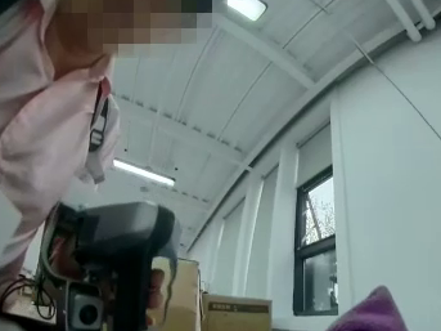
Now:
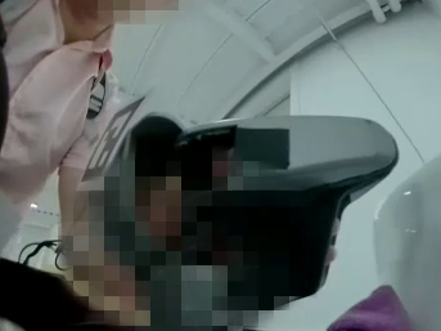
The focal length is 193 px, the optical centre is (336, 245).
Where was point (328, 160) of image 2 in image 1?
moved
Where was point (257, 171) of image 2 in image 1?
moved
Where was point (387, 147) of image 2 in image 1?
moved
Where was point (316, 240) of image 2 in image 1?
moved
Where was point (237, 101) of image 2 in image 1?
[278, 129]
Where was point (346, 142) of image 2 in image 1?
moved
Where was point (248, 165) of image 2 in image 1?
moved
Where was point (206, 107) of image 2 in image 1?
[249, 136]
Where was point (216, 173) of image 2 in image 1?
moved
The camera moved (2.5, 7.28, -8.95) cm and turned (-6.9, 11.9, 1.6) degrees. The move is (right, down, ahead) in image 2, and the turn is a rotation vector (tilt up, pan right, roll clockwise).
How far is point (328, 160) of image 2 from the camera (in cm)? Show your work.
Match in image 1: it moved, so can't triangulate
Depth by eye ≈ 9.7 cm
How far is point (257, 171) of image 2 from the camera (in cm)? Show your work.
Match in image 1: it moved, so can't triangulate
Depth by eye ≈ 9.0 cm
